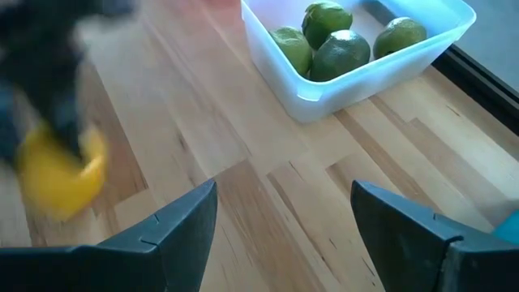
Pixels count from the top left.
**Turn the photo upside down with a half-turn. Is the green lime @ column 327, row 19 then to the left or right of the yellow lemon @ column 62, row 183?**
left

**A horizontal scan of the image sees the green lime before the yellow lemon. At which edge, left or right, does the scan finish?**
left

**Flicking between left and right images of a stereo camera here, which would appear to jump less: the green lime or the yellow lemon?**
the green lime

**Suppose scene points in front of the lens get negative z values. Which object's z is the minimum of the two, the green lime or the yellow lemon?**
the green lime

